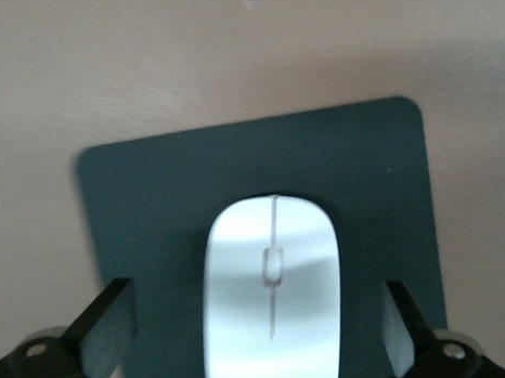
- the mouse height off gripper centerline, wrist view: down: 6 millimeters
